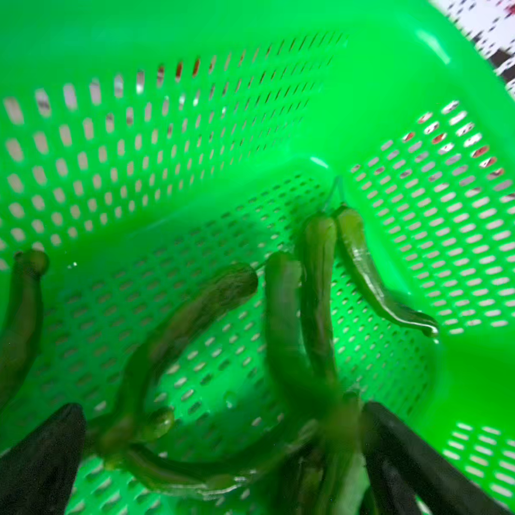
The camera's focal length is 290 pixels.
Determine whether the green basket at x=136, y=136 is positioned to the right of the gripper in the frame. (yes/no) no
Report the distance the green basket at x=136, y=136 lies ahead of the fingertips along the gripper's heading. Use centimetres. about 5.8 centimetres
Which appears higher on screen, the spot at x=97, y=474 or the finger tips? the finger tips
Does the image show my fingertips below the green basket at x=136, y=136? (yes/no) yes
